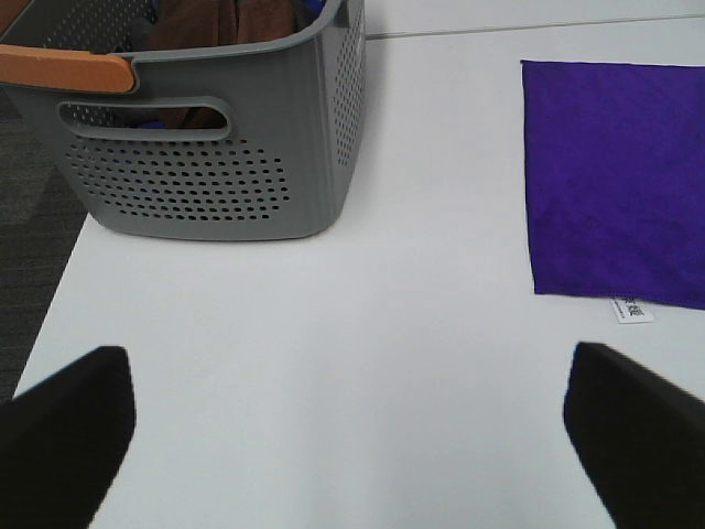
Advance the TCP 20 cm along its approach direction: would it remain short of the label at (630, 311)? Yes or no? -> yes
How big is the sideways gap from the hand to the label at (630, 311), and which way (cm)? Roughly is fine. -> 21 cm to the right, more or less.
